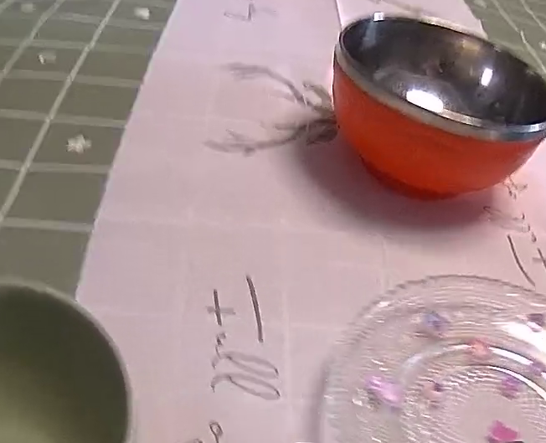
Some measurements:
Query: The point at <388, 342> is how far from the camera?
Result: 26.0 cm.
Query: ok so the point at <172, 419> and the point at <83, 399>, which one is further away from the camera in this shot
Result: The point at <172, 419>.
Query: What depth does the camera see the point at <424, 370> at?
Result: 24.9 cm.
